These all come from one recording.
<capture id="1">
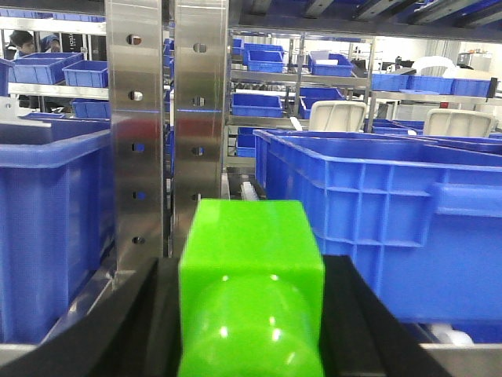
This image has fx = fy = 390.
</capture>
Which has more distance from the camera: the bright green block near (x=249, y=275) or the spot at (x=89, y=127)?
The spot at (x=89, y=127).

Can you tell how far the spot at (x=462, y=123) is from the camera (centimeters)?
252.3 cm.

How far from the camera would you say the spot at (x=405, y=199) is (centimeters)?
36.0 cm.

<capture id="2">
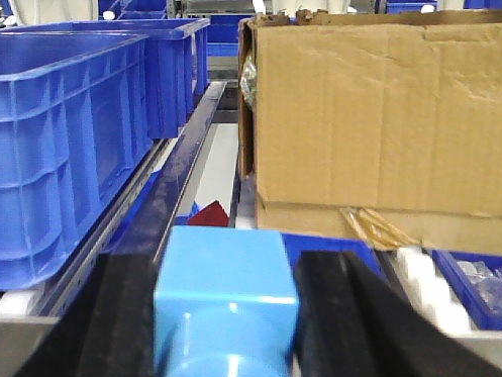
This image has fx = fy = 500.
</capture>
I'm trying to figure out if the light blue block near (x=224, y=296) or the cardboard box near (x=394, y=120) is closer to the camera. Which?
The light blue block.

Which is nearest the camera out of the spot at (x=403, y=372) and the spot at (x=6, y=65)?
The spot at (x=403, y=372).

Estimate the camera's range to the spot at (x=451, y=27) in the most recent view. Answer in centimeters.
38.8 cm.

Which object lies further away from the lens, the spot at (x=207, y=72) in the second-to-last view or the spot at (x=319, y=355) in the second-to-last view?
The spot at (x=207, y=72) in the second-to-last view.

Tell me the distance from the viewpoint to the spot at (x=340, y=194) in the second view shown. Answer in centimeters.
44.6 cm.

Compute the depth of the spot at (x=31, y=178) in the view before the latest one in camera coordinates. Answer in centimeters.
28.5 cm.

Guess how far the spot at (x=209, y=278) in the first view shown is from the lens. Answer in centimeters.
8.6 cm.

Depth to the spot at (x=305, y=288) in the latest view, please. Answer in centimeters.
10.7 cm.

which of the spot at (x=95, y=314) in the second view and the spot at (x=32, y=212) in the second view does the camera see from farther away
The spot at (x=32, y=212) in the second view.

